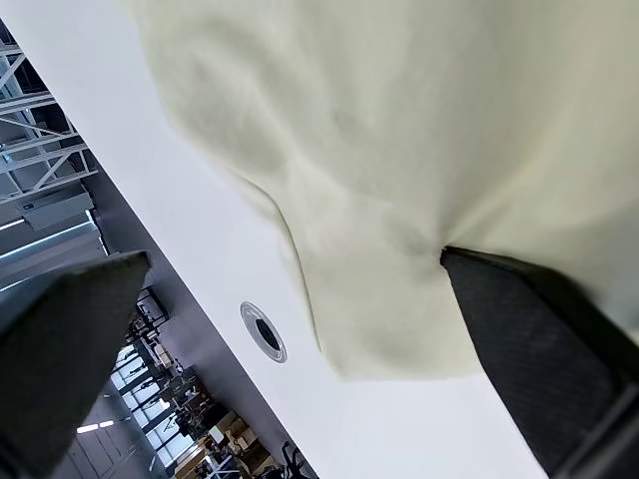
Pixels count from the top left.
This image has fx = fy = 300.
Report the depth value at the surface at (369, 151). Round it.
4 inches
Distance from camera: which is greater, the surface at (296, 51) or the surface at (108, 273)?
the surface at (296, 51)
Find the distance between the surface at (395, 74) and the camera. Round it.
3 inches
